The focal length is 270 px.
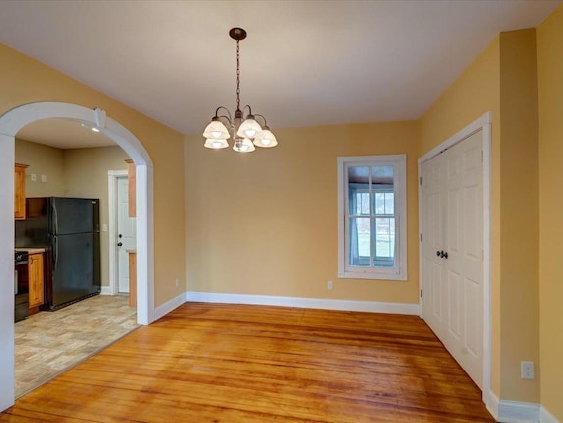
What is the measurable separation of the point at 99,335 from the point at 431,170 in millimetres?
4378

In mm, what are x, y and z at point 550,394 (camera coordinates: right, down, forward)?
(1747, 1189, 1720)

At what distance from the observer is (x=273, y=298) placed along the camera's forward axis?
13.3ft

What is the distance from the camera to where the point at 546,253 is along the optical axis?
68.3 inches

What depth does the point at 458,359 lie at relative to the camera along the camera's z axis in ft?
8.18

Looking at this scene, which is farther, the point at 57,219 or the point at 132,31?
the point at 57,219

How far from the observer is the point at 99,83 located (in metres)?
2.56

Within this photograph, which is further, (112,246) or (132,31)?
(112,246)

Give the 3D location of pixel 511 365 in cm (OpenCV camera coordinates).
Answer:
(158, 106, 182)

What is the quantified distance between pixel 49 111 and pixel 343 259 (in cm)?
362

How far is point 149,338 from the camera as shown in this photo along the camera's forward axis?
305 cm

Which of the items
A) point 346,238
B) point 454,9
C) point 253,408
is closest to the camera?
point 454,9

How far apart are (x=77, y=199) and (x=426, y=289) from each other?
214 inches

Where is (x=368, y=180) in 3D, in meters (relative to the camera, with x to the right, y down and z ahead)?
(1.26, -0.44, 3.83)

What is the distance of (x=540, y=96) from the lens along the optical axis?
1771 mm

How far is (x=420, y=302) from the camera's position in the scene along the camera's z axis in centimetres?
361

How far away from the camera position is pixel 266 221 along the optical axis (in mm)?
4071

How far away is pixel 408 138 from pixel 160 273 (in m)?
3.91

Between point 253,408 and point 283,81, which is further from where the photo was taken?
point 283,81

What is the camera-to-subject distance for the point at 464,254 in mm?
2388

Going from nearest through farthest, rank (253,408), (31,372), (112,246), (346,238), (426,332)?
(253,408), (31,372), (426,332), (346,238), (112,246)

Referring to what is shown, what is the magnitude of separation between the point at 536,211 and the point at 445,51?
1352 millimetres

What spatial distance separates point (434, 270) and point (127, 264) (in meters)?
4.85
